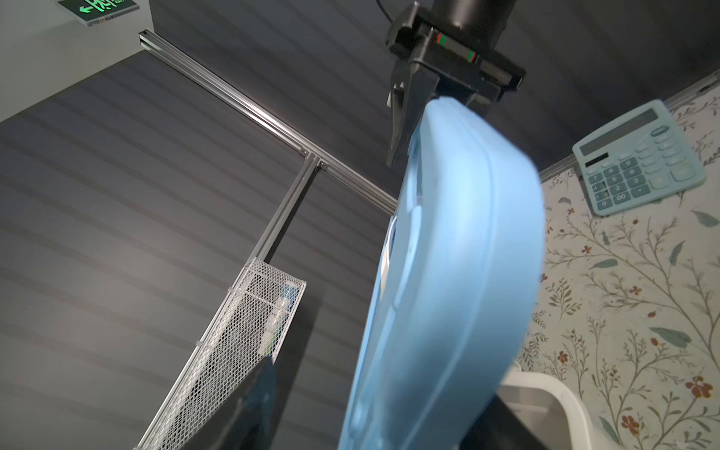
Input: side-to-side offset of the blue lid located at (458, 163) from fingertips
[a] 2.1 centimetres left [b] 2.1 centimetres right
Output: b
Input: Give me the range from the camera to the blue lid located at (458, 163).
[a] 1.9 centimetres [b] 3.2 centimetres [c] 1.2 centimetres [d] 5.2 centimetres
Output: d
